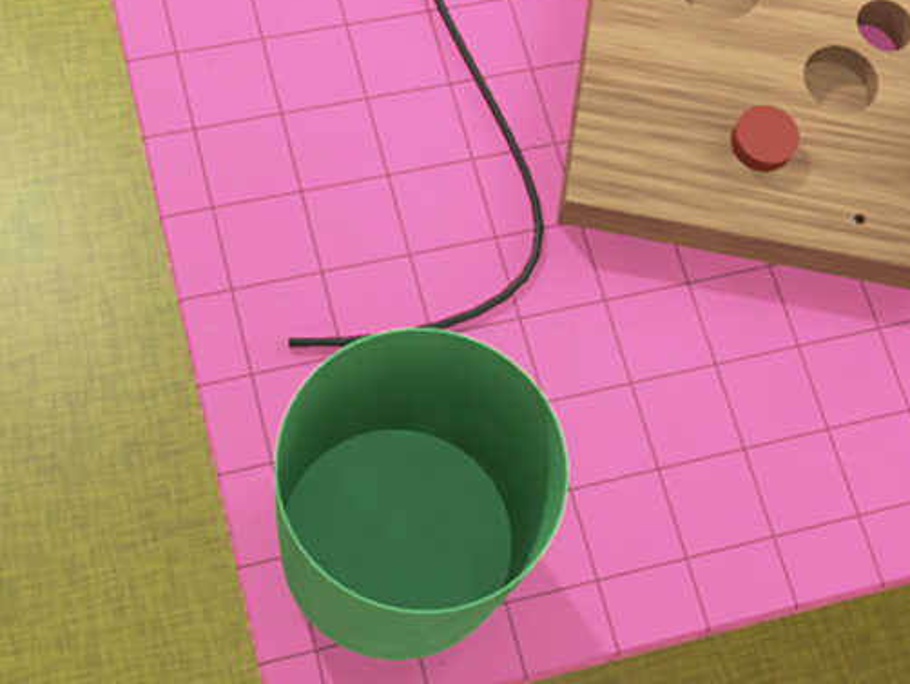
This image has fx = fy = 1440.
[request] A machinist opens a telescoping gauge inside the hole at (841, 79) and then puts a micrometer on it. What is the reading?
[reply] About 0.045 m.
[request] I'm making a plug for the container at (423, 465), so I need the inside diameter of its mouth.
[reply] About 0.122 m.
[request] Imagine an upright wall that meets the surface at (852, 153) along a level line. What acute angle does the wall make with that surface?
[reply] About 90 degrees.
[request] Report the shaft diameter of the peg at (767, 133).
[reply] About 0.036 m.
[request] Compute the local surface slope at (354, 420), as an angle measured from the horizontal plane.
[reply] About 89 degrees.
